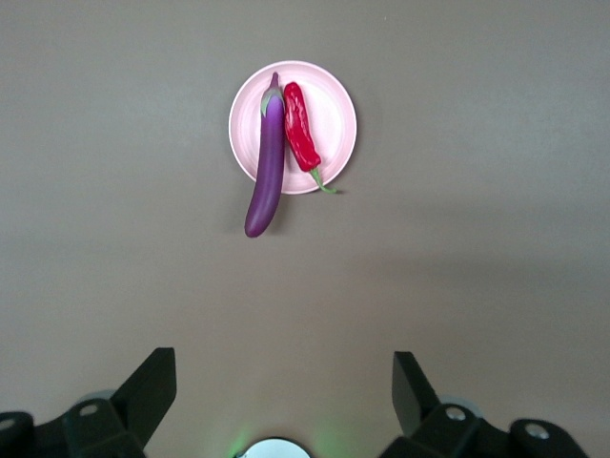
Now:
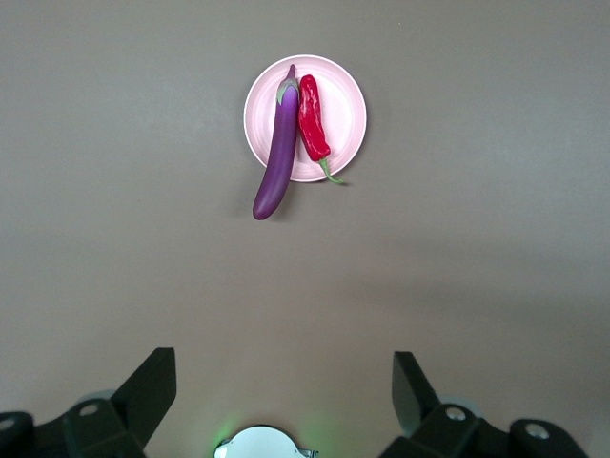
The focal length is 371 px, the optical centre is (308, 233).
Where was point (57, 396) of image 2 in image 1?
hidden
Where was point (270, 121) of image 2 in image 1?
[256, 133]
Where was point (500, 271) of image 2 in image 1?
[509, 271]
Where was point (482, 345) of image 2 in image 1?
[495, 348]
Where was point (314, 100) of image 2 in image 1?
[300, 109]
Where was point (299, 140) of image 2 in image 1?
[288, 151]
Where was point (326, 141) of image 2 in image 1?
[316, 150]
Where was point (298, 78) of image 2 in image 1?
[282, 87]
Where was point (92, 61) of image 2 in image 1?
[72, 85]
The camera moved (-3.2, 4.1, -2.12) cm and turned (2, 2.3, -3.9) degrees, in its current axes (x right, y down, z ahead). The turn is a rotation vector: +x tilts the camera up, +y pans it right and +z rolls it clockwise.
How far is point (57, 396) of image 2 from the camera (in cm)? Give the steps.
In image 1: hidden, so can't triangulate
Depth ≈ 72.1 cm
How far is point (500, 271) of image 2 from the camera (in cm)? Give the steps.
In image 1: (509, 271)
Lens distortion: small
Without the rotation = (509, 271) rotated by (-2, -2.3, 3.9) degrees = (488, 296)
Shift in y = 296 − 271 = 25 px
Pixels from centre = 296 − 233 = 63 px
Depth = (focal length × move down − pixels from centre × move ahead) ÷ shift = (371 × 4.1 − 63 × (-2.12)) ÷ 25 = (1521.1 − (-133.56)) ÷ 25 = 1654.66 ÷ 25 = 66.2 cm
